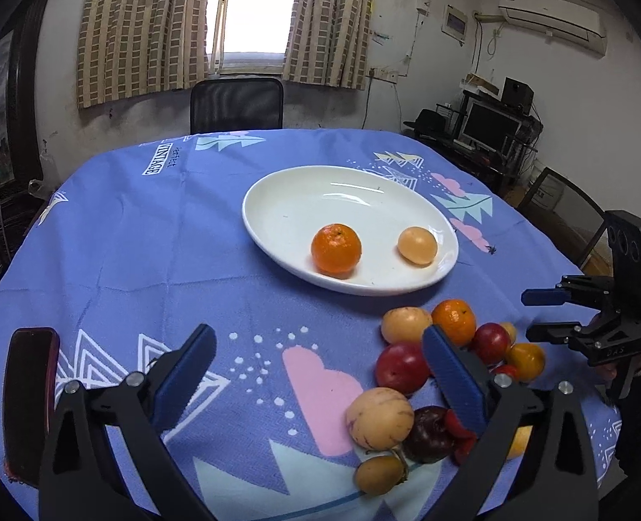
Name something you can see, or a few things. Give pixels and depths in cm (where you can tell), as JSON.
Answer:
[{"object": "white plate", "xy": [276, 187], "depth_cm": 33.0}, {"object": "pale yellow fruit", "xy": [417, 246], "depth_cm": 26.0}, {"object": "orange mandarin", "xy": [336, 249], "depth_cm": 22.4}, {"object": "dark red phone", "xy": [28, 402]}, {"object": "black chair", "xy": [237, 105], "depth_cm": 95.4}, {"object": "computer desk", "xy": [481, 158], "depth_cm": 114.5}]

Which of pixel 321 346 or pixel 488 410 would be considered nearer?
pixel 488 410

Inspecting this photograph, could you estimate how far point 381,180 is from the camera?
382 mm

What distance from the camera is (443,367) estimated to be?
0.287ft

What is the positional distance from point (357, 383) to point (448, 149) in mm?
1540

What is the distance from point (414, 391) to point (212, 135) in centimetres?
61.0

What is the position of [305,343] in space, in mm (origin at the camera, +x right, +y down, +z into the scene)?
(-11, 65, 196)

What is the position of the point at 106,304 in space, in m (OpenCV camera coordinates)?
(-0.194, 0.042, 0.172)

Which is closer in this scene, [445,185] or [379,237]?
[379,237]

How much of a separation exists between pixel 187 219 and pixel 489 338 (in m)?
0.344

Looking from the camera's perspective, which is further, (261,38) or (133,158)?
(261,38)

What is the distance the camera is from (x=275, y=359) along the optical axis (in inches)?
7.12

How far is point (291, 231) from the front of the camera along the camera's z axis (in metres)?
0.292

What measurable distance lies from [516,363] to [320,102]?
4.949 ft

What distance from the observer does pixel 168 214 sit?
0.938 feet

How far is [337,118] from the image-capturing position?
1381mm

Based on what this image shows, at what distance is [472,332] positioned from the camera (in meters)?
0.189

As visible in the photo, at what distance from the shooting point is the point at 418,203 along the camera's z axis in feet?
1.149
